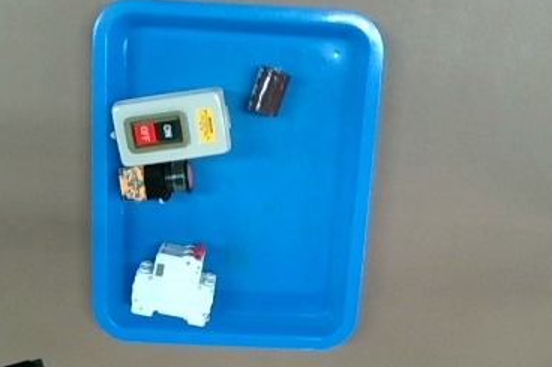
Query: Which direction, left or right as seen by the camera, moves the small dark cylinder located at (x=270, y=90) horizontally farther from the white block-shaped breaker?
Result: right
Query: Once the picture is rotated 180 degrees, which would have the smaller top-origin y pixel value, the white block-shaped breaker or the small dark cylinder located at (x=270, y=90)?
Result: the white block-shaped breaker
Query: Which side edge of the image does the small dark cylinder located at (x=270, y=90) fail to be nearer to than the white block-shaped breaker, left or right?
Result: left
